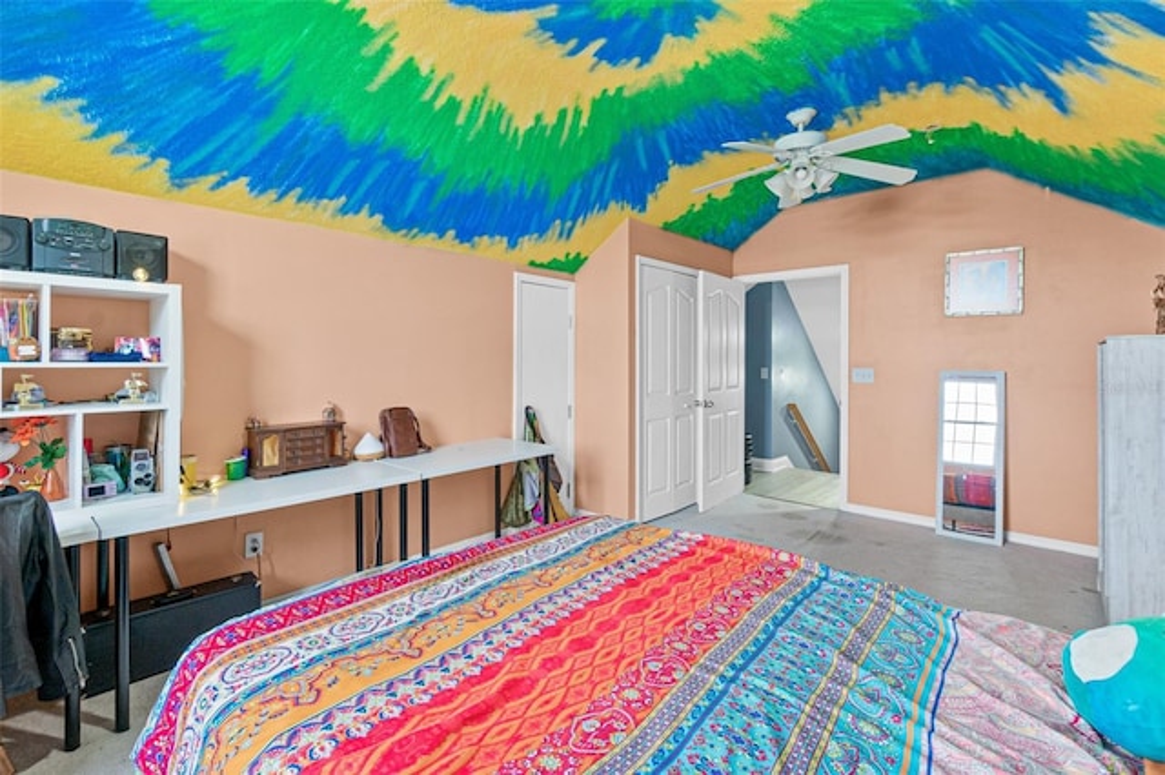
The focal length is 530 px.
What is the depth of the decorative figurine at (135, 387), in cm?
222.3
